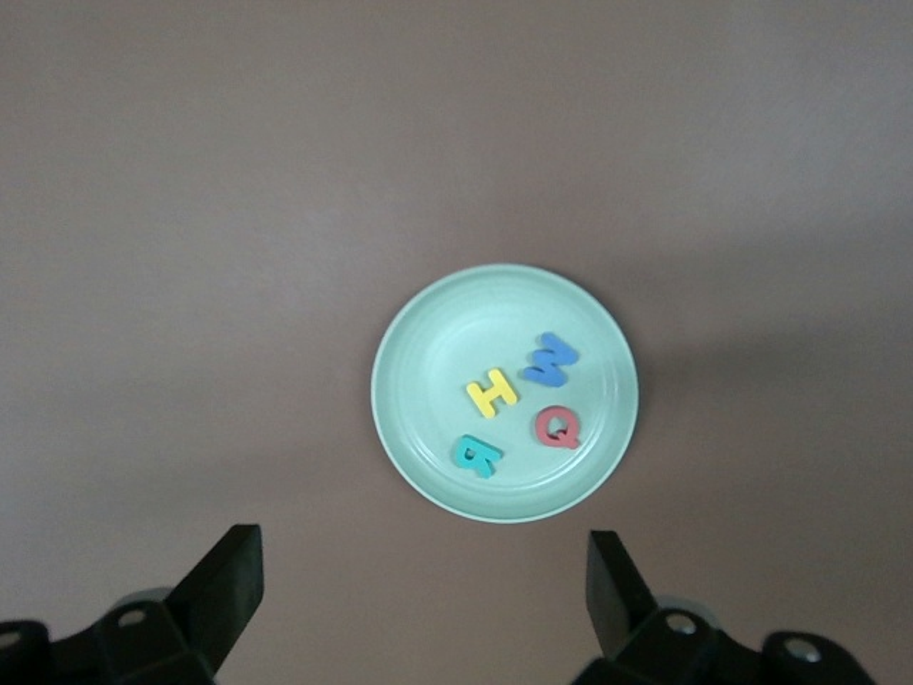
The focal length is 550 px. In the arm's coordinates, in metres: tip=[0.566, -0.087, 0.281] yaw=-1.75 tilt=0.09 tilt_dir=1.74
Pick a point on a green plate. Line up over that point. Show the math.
Green plate: at (480, 320)
Spot straight below the gripper: (479, 385)
Gap right in the image ≈ 0.002 m
Gap up in the image ≈ 0.051 m
Image right, in the arm's axes = (cos(yaw), sin(yaw)) = (cos(-1.75), sin(-1.75)) = (-0.178, -0.984)
Image up, in the arm's axes = (-sin(yaw), cos(yaw)) = (0.984, -0.178)
Move = gap right · image right + gap up · image up = 0.002 · (-0.178, -0.984) + 0.051 · (0.984, -0.178) = (0.050, -0.011) m
Goal = tip + move = (0.566, -0.087) + (0.050, -0.011) = (0.616, -0.098) m
Distance to move = √(0.050² + (-0.011)²) = 0.051 m
Lined up to begin with (within 0.02 m)? 0.051 ≥ 0.02, so no
